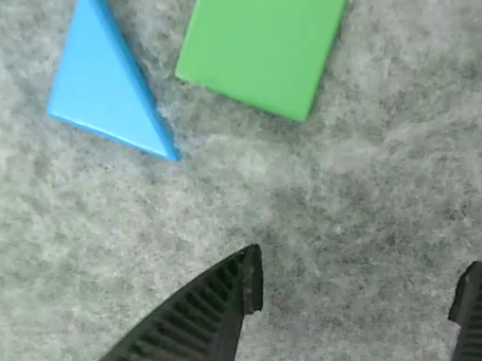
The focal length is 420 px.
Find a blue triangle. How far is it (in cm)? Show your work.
Pixel: (105, 78)
Edge pixels: (47, 110), (139, 67)
Size in the image = sqrt((139 - 47)^2 + (110 - 67)^2) = 102 px
Real size: about 2.5 cm
Distance = focal length * real size / size in the image = 420 * 2.5 / 102 = 10.3 cm
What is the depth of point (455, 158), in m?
0.127
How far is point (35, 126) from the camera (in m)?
0.116
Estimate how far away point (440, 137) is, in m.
0.125
